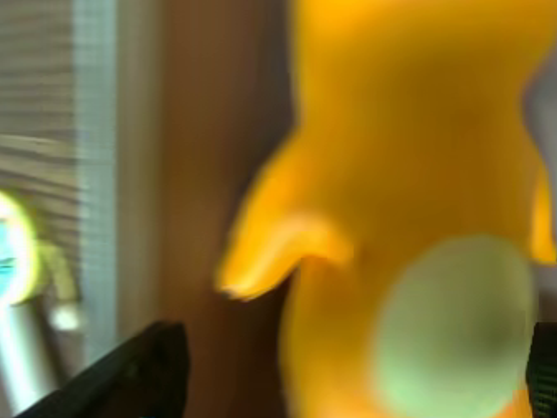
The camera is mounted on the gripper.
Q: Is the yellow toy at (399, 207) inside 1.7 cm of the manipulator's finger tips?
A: Nope
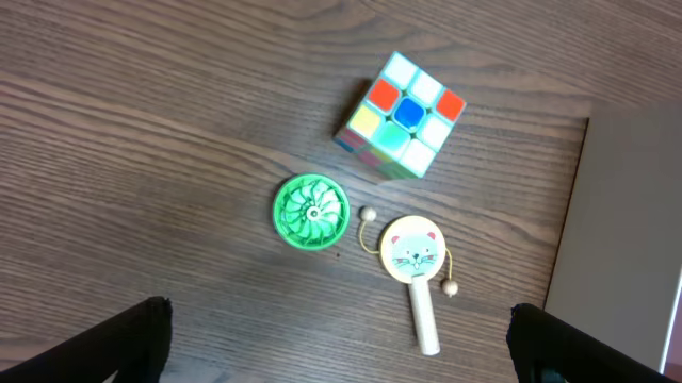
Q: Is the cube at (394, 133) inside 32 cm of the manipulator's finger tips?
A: Yep
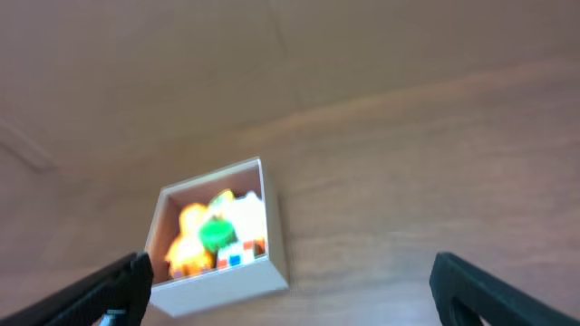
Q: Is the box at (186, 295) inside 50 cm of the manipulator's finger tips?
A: Yep
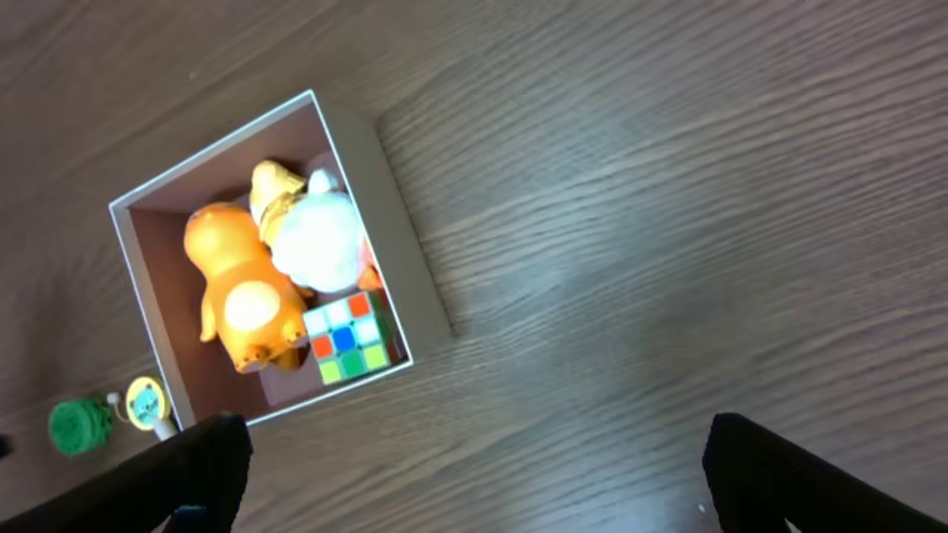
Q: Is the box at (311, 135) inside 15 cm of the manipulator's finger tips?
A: Nope
